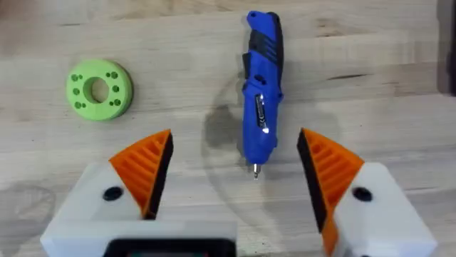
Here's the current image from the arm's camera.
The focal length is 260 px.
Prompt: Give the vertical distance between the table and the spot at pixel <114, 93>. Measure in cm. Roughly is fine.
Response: around 2 cm

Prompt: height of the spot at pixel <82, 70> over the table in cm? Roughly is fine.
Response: around 2 cm

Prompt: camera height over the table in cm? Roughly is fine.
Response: around 38 cm

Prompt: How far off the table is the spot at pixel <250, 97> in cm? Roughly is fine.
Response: around 4 cm

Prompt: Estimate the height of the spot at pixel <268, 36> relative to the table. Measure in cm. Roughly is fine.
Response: around 4 cm

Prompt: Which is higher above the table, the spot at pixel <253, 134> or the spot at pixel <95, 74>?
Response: the spot at pixel <253, 134>

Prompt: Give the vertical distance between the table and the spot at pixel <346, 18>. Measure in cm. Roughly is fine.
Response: around 0 cm

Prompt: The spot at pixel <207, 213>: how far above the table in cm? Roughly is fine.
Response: around 0 cm

